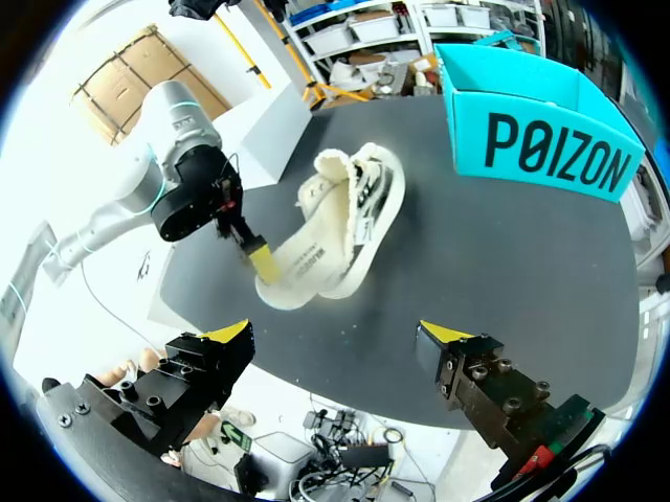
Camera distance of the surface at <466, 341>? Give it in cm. Depth: 7.6 cm.
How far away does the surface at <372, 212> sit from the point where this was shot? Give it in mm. Roughly 282 mm from the viewpoint.
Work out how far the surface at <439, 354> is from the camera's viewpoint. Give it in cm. Somewhere near 8.1 cm.
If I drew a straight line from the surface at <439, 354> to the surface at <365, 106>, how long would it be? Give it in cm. ~61.6 cm
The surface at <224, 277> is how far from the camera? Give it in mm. It's roughly 430 mm from the lens.
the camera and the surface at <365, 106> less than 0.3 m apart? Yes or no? no
